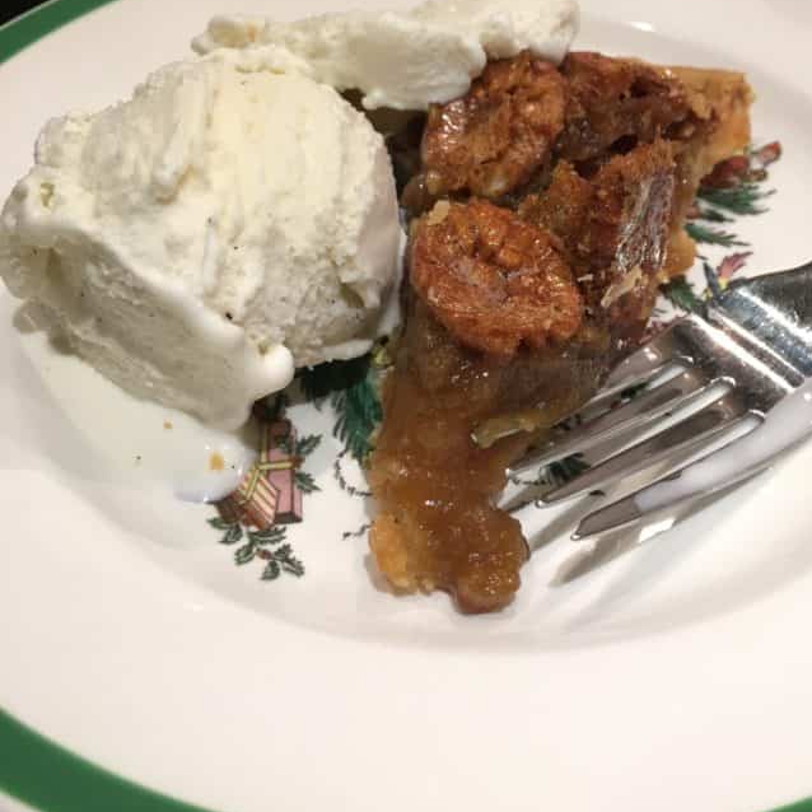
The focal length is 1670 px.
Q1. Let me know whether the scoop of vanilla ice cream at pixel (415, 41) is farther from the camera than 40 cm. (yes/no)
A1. no

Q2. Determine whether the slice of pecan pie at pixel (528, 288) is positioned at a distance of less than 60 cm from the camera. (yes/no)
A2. yes

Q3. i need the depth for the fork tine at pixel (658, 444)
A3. approx. 24.4 cm

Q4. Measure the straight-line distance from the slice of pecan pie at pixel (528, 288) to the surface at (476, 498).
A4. approx. 3.3 cm

